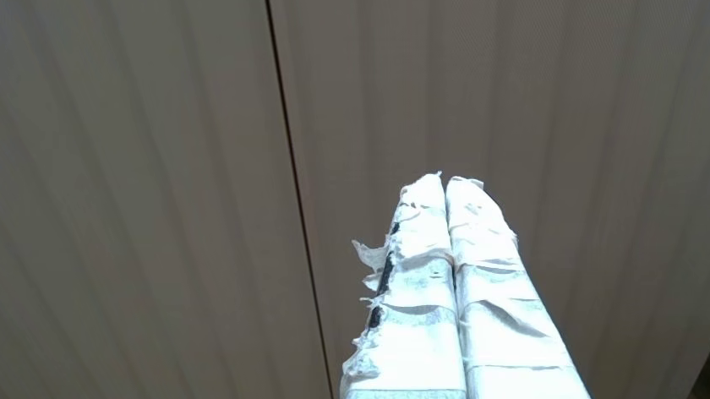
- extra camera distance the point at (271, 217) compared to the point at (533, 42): 7.8 centimetres
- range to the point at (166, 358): 54.3 centimetres
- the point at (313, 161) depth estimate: 41.7 centimetres
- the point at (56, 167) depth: 41.7 centimetres
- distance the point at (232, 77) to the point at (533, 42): 20.3 centimetres
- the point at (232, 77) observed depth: 37.8 centimetres
